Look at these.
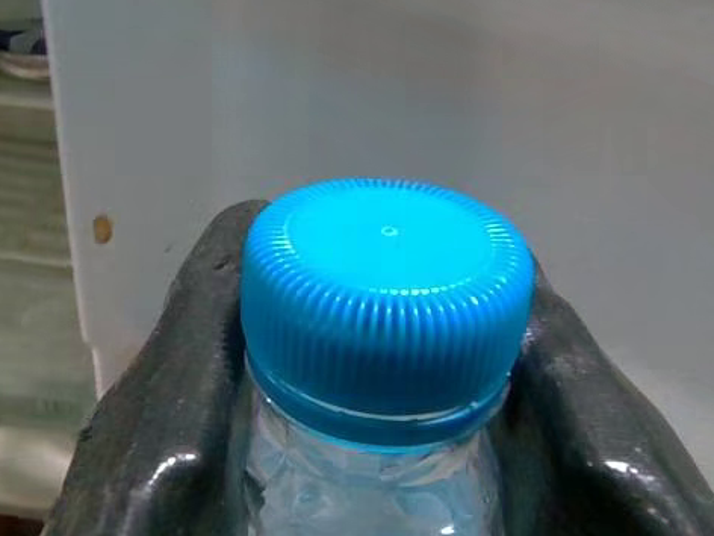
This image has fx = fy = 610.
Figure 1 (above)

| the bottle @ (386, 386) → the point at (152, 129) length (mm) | 226 |
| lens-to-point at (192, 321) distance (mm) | 66 |
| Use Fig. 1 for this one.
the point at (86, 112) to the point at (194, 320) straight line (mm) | 207 |
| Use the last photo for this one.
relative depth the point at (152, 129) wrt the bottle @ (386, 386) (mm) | 194 |
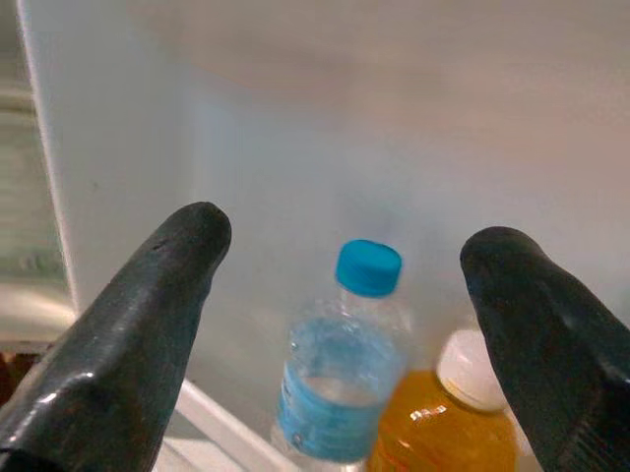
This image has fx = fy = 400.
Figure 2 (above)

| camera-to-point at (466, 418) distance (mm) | 143 |
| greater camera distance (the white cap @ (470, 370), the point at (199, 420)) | point at (199, 420) |
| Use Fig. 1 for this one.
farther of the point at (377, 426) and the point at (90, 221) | point at (90, 221) |
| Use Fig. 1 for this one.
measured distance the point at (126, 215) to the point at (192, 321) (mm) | 224 |
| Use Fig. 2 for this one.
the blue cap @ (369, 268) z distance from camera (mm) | 157 |
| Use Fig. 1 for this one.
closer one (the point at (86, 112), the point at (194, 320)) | point at (194, 320) |
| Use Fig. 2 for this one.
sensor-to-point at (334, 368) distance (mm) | 175 |
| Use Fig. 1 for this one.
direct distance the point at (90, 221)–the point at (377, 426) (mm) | 241 |
